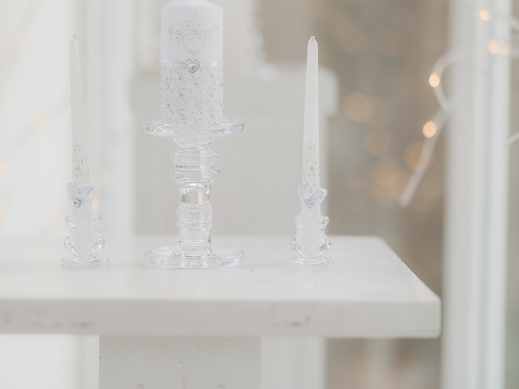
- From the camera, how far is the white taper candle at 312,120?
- That's 125.4 cm.
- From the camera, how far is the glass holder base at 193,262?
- That's 125.4 cm.
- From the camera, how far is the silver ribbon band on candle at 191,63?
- That's 123.2 cm.
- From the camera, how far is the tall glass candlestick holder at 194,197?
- That's 125.4 cm.
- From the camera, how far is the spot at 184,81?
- That's 123.6 cm.
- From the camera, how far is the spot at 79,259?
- That's 126.8 cm.
